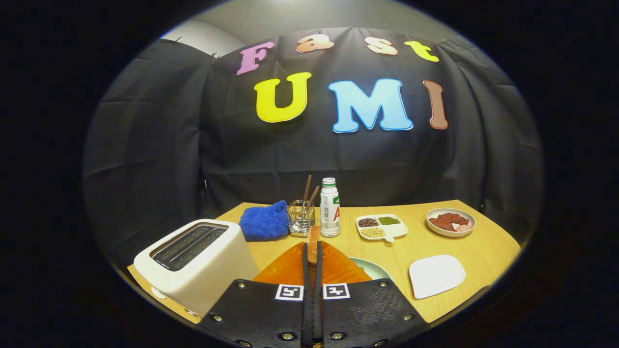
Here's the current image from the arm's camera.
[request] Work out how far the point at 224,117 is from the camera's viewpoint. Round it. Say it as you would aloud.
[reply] Seventy-four centimetres.
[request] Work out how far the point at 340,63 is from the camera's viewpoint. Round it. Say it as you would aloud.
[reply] Fifty-six centimetres.
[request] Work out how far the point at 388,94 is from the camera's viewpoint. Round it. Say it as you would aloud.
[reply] Fifty-four centimetres.
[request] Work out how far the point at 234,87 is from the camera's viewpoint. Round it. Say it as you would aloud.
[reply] Seventy centimetres.
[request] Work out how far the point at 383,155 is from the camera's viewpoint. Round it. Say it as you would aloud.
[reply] Sixty-two centimetres.
